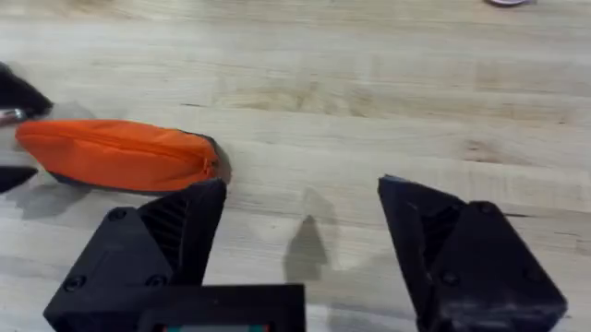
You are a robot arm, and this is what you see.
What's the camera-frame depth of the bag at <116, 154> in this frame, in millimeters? 354
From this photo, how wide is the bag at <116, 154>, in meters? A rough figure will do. 0.09
